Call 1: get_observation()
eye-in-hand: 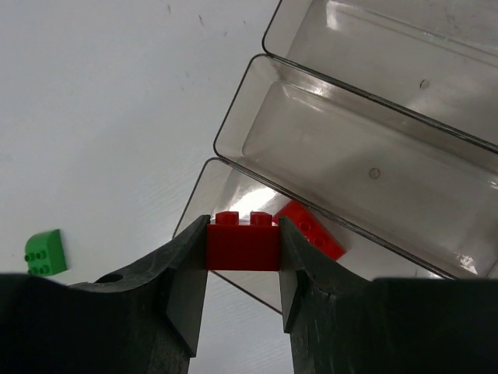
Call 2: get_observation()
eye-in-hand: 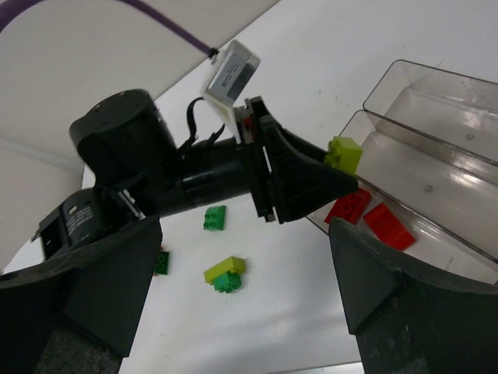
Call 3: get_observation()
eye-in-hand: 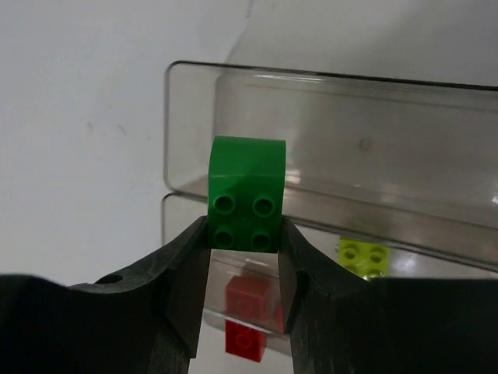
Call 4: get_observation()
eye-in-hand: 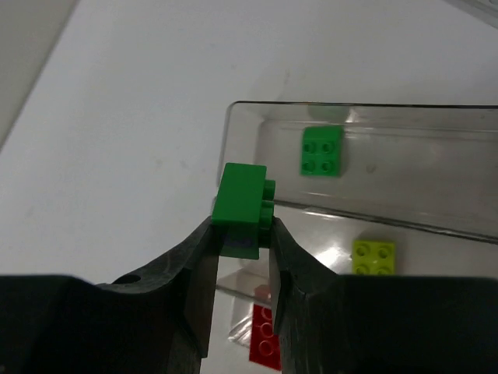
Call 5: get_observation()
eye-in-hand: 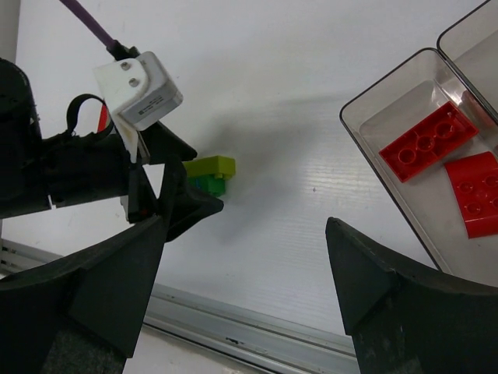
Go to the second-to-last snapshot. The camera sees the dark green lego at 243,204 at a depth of 13 cm.
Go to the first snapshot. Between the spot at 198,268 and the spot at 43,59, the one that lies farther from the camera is the spot at 43,59.
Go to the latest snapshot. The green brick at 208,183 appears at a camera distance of 34 cm.
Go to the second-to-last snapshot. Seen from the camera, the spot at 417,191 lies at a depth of 25 cm.
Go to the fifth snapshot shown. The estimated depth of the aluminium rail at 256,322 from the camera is 34 cm.
